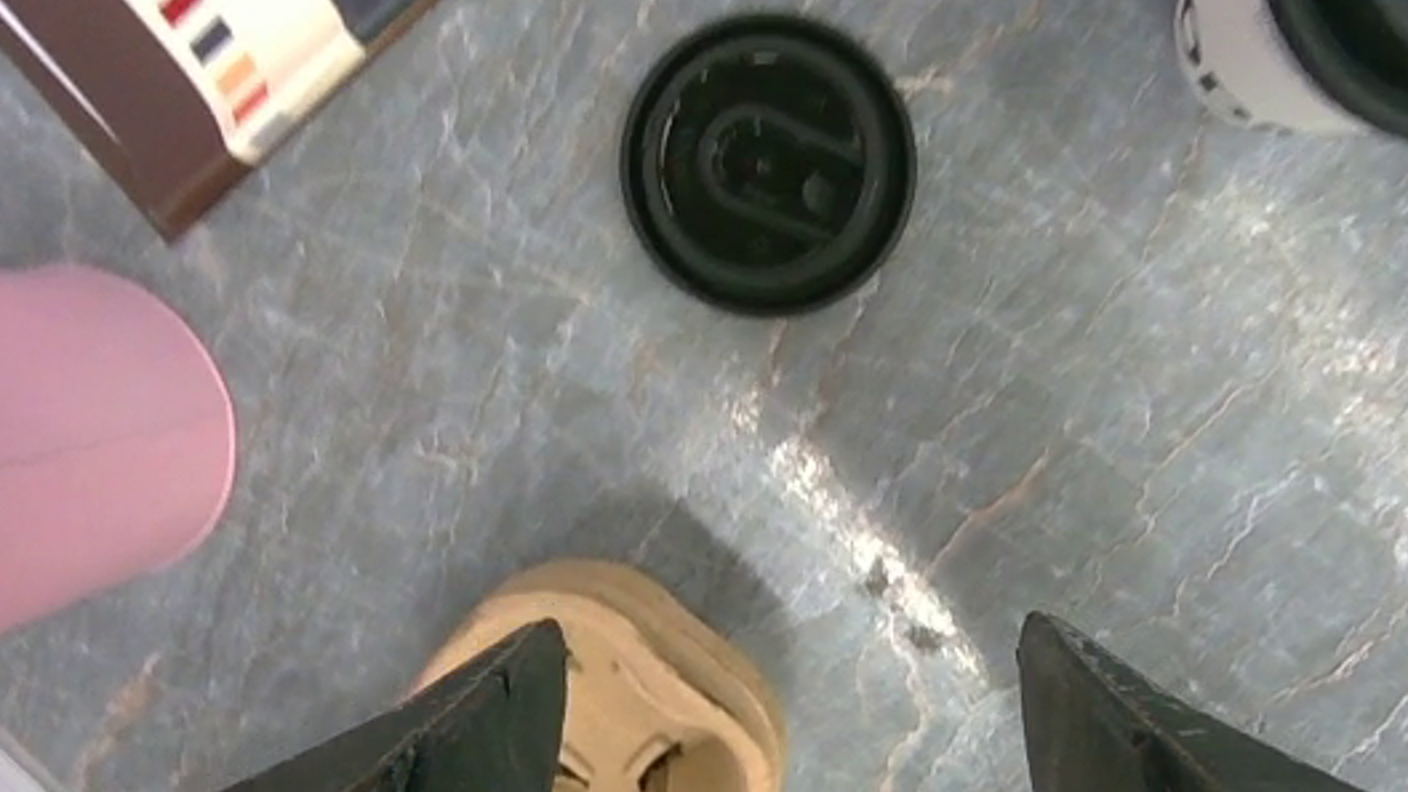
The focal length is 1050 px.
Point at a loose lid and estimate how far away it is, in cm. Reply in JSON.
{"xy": [772, 164], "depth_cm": 30.4}
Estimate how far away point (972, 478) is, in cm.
33.8
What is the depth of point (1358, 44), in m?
0.197
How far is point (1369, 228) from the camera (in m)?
0.312
